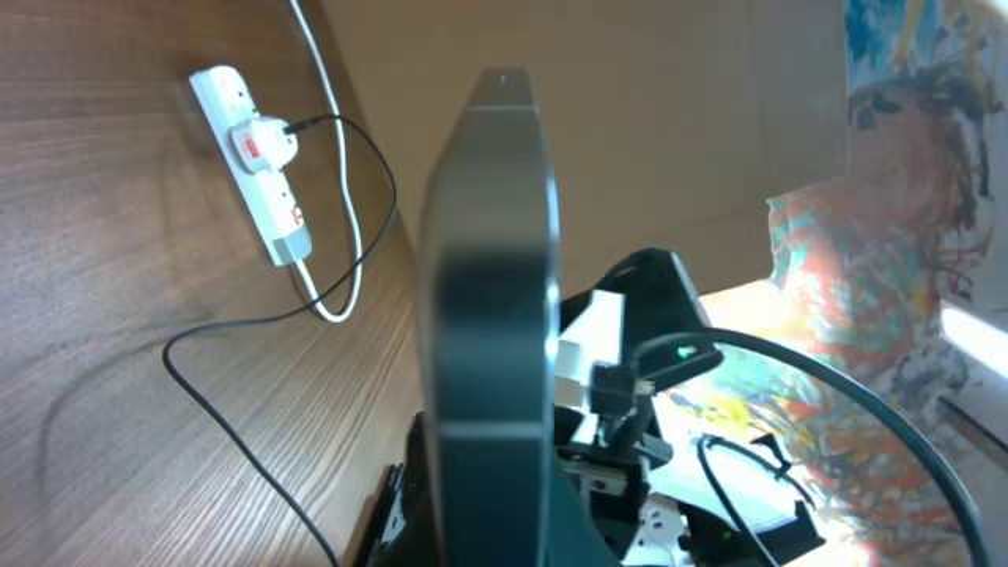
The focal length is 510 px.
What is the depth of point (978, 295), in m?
2.65
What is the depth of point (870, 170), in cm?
250.7
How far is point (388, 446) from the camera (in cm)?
70.7
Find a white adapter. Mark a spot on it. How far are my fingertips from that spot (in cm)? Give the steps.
Where the fingertips would meet: pixel (499, 465), depth: about 9.5 cm
White adapter: pixel (246, 131), depth: about 48.1 cm
Ahead = object depth - fingertip depth = 48.1 - 9.5 = 38.6 cm
Right of the fingertips: about -24.4 cm
Down from the fingertips: about -17.9 cm
Total distance = sqrt(ahead^2 + right^2 + down^2) = sqrt(38.6^2 + (-24.4)^2 + (-17.9)^2) = 49.0 cm
